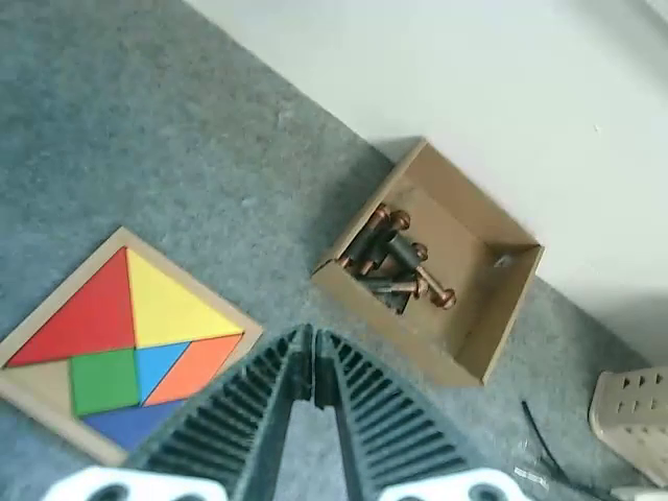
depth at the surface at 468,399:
40.7 centimeters.
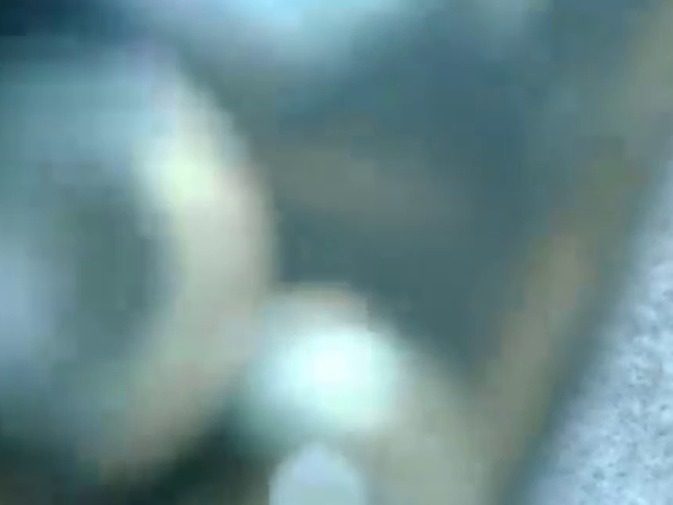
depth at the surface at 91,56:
13.1 centimeters.
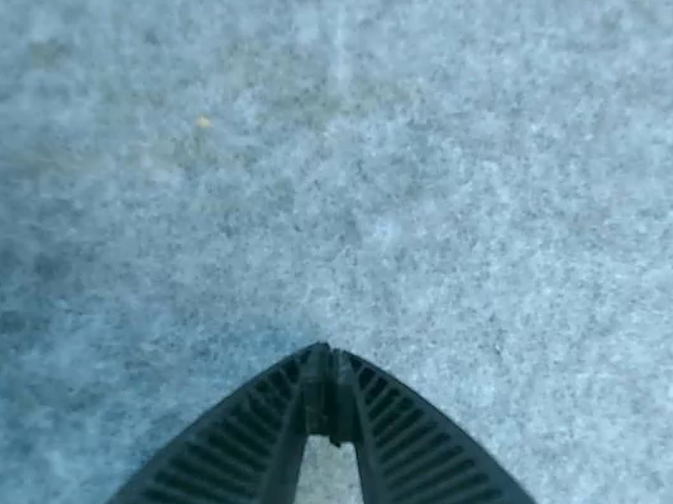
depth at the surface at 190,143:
12.8 centimeters.
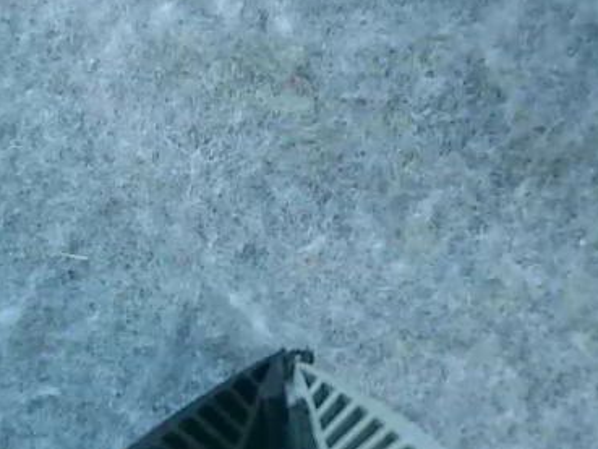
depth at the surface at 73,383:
14.3 centimeters.
